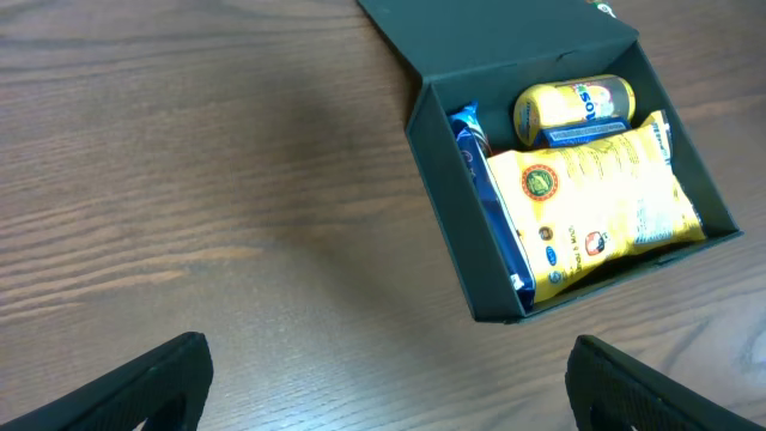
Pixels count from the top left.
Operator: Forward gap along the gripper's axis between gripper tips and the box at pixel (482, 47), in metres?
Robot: 0.274m from the fingertips.
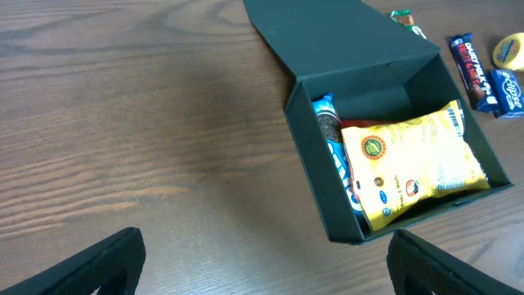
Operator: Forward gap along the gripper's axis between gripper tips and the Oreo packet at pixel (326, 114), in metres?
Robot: 0.239m from the fingertips.
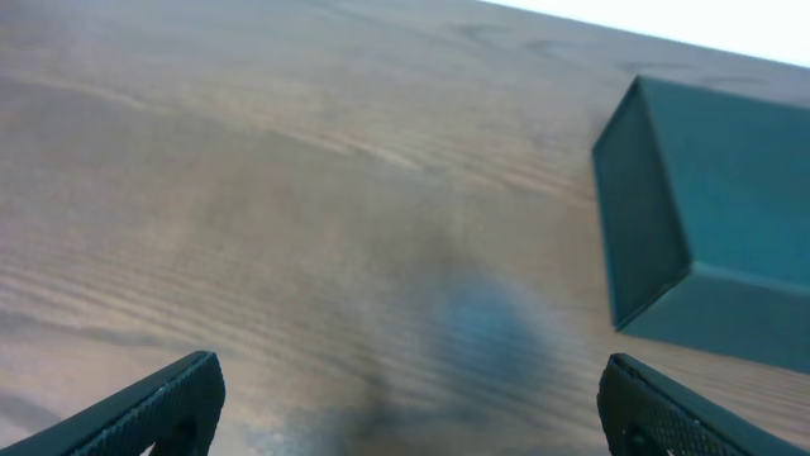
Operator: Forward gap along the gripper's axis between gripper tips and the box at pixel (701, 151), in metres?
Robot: 0.188m from the fingertips.
